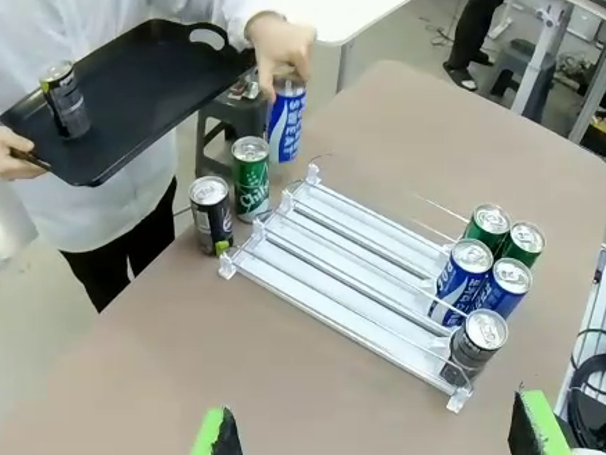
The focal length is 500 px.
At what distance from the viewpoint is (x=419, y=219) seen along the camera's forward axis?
0.799 metres

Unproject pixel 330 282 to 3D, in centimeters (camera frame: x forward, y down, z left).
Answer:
(70.4, 7.7, -3.9)

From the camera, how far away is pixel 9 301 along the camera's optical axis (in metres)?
1.666

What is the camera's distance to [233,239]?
2.415ft

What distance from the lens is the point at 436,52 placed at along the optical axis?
314.4 cm

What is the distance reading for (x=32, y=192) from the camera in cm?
86.0

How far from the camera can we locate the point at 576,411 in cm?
72.7

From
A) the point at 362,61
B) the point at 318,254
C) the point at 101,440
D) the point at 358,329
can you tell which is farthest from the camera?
the point at 362,61

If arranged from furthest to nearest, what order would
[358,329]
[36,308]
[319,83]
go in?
[319,83] > [36,308] > [358,329]

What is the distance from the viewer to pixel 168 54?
81.7cm

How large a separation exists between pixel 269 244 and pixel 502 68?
2.136m

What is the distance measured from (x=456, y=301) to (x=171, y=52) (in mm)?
619

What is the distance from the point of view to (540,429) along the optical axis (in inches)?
4.03

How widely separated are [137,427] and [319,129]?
0.611 metres

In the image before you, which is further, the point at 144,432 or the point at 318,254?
the point at 318,254

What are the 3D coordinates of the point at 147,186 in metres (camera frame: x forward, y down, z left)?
(1.025, -0.089, 0.327)

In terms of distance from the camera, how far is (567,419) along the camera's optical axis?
0.724 metres

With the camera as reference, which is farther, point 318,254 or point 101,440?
point 318,254

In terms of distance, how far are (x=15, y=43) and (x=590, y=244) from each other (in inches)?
39.49

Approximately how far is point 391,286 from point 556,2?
1810mm

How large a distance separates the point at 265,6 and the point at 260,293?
0.424 metres

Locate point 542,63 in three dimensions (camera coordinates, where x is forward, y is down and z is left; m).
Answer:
(2.028, -0.770, -1.072)

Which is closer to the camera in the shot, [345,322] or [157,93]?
[345,322]
